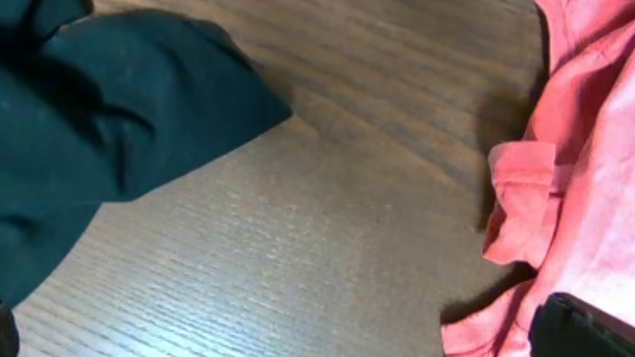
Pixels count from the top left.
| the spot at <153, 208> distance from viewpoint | 27.6 cm |
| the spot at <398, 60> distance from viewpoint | 29.0 cm |
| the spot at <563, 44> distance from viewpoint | 29.4 cm |
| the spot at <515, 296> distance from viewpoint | 28.1 cm |
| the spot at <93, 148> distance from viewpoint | 23.6 cm |
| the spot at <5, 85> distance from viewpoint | 22.5 cm |
